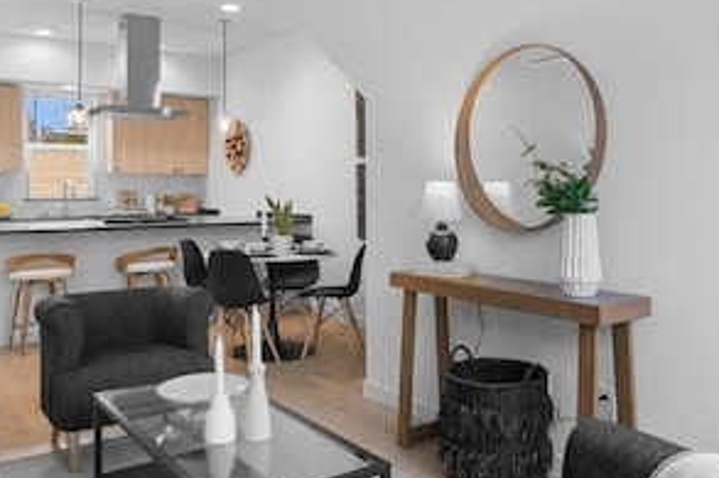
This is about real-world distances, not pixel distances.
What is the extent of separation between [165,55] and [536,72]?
578 cm

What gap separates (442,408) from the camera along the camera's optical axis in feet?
10.1

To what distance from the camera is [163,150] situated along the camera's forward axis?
8.32 meters

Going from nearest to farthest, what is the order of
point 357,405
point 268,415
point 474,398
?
point 268,415, point 474,398, point 357,405

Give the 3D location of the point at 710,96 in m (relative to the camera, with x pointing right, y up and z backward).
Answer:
(1.21, 0.49, -2.59)

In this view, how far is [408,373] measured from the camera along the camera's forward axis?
3.50m

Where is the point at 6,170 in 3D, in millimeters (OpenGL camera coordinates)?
(-3569, 681, -7595)

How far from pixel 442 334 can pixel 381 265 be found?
0.85 meters

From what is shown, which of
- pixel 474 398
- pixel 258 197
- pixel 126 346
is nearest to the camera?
pixel 474 398

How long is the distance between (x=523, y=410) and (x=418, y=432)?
32.1 inches

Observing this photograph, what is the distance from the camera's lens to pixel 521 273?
135 inches

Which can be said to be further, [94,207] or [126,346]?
[94,207]

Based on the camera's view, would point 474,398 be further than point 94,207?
No

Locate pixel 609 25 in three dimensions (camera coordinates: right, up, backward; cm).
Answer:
(97, 82, -293)

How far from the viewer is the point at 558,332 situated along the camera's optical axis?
3221 mm

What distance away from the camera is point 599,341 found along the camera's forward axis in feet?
9.97

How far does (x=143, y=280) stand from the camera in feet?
20.8

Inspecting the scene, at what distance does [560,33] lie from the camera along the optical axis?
10.3 ft

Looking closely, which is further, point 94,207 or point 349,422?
point 94,207

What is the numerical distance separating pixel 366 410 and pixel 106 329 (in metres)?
1.49

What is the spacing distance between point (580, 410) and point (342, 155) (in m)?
4.19

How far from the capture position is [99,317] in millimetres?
3437

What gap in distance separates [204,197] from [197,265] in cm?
336
